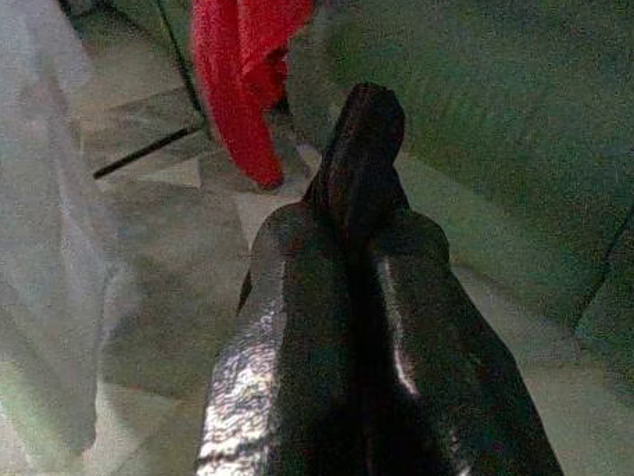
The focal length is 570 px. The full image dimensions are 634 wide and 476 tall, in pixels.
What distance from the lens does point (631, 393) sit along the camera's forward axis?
0.83 meters

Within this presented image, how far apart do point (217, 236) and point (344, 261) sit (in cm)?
95.7

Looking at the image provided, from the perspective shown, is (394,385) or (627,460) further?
(627,460)

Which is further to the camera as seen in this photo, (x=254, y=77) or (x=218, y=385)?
(x=254, y=77)

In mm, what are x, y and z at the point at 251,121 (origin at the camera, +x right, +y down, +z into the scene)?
(-88, -157, 754)

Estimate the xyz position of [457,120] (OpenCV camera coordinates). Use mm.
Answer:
(173, -146, 696)

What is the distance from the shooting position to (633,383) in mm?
819

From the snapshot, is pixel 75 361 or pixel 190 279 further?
pixel 190 279

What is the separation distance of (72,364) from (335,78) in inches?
21.30

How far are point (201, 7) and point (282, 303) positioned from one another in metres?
0.71

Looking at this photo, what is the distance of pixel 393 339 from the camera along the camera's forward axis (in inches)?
2.55

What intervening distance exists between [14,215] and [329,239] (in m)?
0.54

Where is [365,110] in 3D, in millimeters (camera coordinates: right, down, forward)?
(8, -20, 90)

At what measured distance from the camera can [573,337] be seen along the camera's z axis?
34.51 inches

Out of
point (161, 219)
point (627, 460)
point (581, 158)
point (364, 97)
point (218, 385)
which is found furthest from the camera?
point (161, 219)

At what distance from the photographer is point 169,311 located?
0.92 m

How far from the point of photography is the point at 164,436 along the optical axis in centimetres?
79.1

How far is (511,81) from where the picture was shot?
2.128 ft

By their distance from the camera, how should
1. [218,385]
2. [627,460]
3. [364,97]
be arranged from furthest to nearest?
[627,460] → [364,97] → [218,385]

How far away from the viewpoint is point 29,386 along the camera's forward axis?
0.56 meters

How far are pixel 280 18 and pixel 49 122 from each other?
278 millimetres

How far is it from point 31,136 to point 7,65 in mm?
72

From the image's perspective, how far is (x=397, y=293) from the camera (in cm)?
7.0
